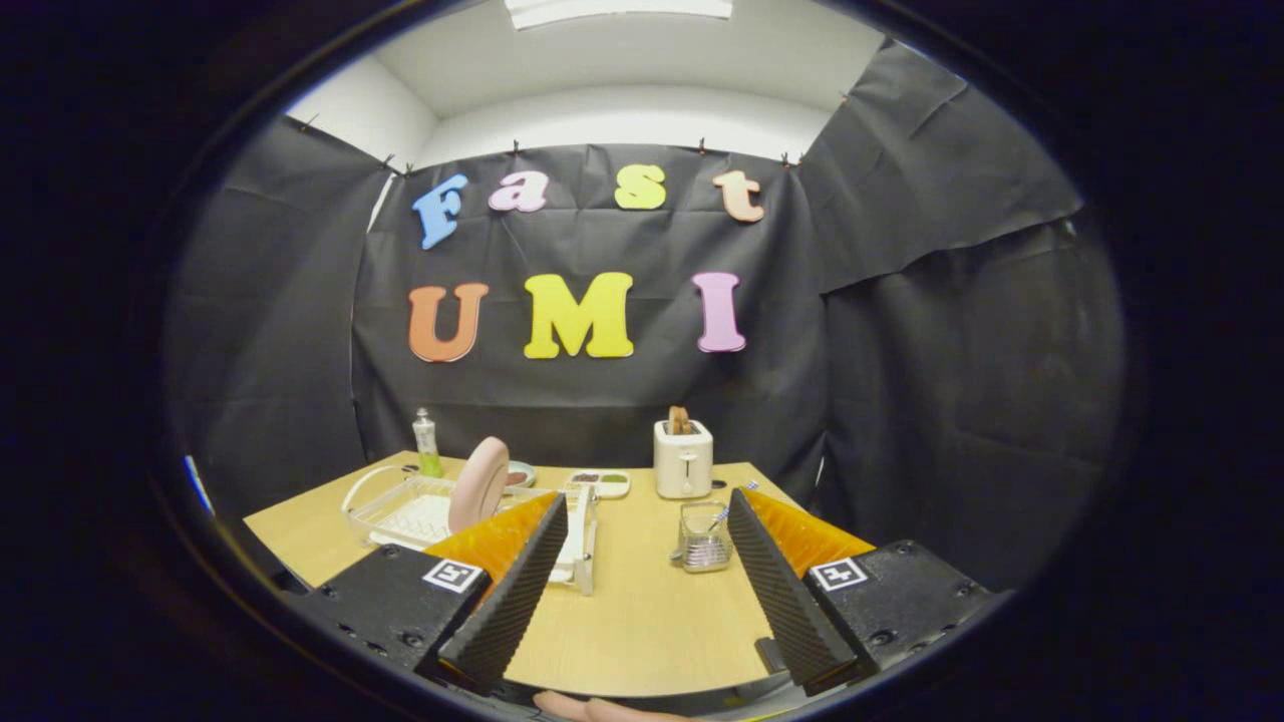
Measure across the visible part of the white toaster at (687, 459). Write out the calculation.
Actual size: about 12.5 cm
Endpoints: (653, 459), (711, 459)
Apparent size = 711 - 653 = 58 px
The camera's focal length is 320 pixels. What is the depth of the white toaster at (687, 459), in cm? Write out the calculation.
Depth = focal length * actual size / apparent size = 320 * 12.5 / 58 = 69.0 cm
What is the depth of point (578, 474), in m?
0.788
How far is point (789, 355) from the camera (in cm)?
104.6
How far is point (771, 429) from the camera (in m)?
1.044
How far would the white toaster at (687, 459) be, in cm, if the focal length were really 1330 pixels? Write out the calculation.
Depth = focal length * actual size / apparent size = 1330 * 12.5 / 58 = 286.6 cm
